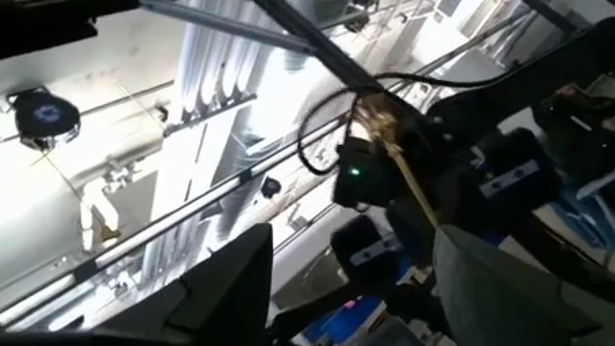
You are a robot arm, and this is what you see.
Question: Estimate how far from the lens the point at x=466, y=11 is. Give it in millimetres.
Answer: approx. 4585 millimetres

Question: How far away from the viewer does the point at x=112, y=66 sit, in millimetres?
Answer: approx. 2449 millimetres

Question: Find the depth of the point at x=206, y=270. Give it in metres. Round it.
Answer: approx. 0.08 metres

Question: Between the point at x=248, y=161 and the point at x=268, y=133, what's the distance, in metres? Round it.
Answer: approx. 0.29 metres

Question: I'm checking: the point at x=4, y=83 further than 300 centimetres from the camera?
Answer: no

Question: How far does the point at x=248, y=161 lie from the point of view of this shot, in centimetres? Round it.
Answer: approx. 357 centimetres

